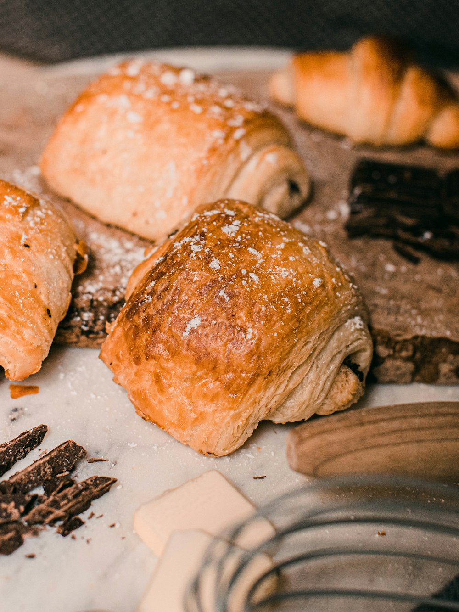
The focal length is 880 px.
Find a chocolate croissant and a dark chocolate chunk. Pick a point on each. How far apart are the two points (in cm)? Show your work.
Chocolate croissant: at (238, 330), depth ~ 30.1 cm
Dark chocolate chunk: at (69, 501), depth ~ 29.9 cm
Gap in the image plane ~ 8.2 cm
Depth gap = 30.1 - 29.9 = 0.2 cm
Distance = sqrt(gap in the image plane**2 + depth gap**2) = sqrt(8.2**2 + 0.2**2) = 8.2 cm
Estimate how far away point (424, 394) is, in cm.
36.0
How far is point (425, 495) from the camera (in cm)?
31.8
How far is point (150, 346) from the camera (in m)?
0.308
